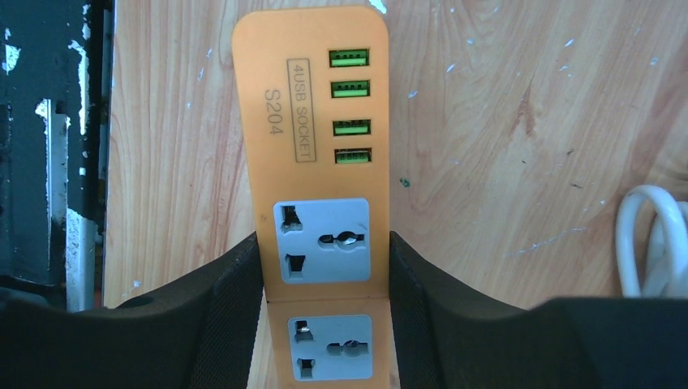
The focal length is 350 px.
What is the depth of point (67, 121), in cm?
17.9
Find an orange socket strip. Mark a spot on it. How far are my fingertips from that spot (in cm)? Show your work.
Where the fingertips would meet: pixel (326, 238), depth ≈ 14.9 cm
Orange socket strip: pixel (311, 52), depth ≈ 10.7 cm
Forward = object depth − fingertip depth = 10.7 − 14.9 = -4.2 cm
Right of the fingertips ≈ -0.3 cm
Down from the fingertips ≈ -6.3 cm
Distance = √(forward² + right² + down²) = √((-4.2)² + (-0.3)² + (-6.3)²) = 7.6 cm
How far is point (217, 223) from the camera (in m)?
0.191
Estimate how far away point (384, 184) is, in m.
0.121
